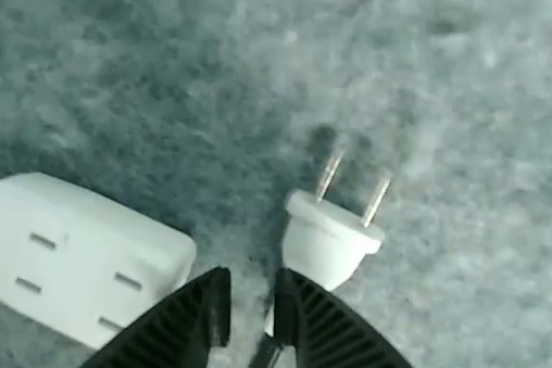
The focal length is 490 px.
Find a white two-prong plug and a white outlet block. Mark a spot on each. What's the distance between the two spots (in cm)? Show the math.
White two-prong plug: at (331, 236), depth ≈ 11.5 cm
White outlet block: at (77, 256), depth ≈ 11.1 cm
Difference across the image ≈ 5.8 cm
Depth difference = 11.5 − 11.1 = 0.4 cm
Total distance = √(difference across the image² + depth difference²) = √(5.8² + 0.4²) = 5.8 cm
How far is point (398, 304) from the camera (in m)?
0.12
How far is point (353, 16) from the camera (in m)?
0.11
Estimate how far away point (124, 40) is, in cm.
11.5
